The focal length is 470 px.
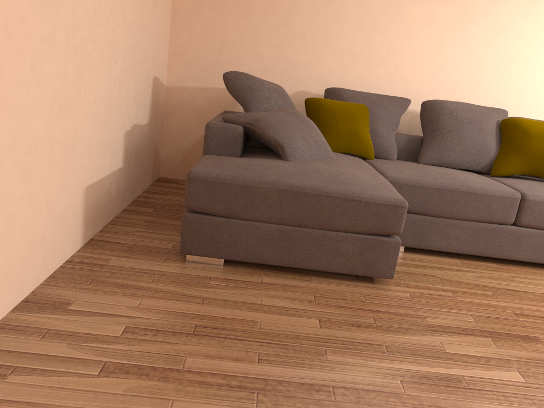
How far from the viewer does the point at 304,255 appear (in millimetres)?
2723

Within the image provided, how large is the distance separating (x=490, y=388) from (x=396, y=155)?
95.4 inches

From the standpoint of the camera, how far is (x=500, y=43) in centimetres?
442

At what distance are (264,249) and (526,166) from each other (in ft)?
7.88

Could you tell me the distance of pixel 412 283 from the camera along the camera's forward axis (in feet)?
9.48

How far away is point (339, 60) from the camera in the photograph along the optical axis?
445 cm

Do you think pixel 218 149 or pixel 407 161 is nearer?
pixel 218 149

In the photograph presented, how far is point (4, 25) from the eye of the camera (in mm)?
1703

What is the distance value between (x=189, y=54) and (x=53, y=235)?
262 centimetres

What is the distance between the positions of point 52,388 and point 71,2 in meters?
1.71

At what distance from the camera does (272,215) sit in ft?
8.72

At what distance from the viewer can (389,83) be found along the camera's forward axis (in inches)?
178

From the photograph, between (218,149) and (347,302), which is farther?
(218,149)

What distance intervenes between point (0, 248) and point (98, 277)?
0.61 meters

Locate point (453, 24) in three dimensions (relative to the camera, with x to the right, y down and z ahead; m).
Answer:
(1.69, -1.67, 4.38)

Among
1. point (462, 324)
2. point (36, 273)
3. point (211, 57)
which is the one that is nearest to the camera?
point (36, 273)

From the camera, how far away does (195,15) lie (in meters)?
4.34

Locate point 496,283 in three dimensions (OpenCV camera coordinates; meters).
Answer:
(1.47, 0.52, 3.08)

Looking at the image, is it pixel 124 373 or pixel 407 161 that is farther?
pixel 407 161

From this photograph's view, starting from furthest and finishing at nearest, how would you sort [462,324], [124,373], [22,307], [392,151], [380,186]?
[392,151]
[380,186]
[462,324]
[22,307]
[124,373]

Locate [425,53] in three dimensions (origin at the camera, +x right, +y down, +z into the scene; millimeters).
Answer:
(1445, -1415, 4440)

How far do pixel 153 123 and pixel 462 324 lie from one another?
3009 mm

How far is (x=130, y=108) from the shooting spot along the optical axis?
11.2ft
